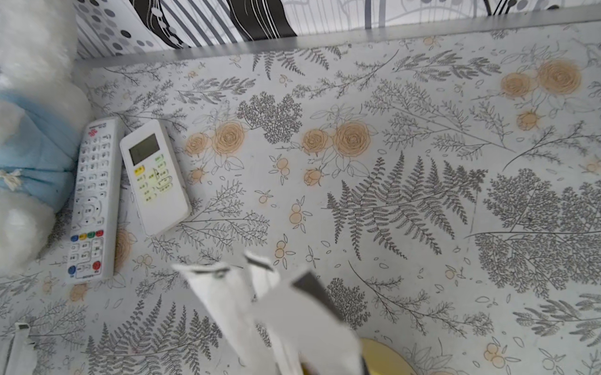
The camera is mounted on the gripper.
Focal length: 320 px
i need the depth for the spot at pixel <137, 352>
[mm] about 340 millimetres
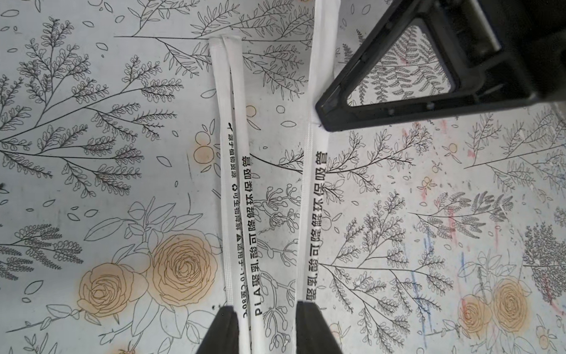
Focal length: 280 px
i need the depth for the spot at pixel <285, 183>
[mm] about 193 millimetres
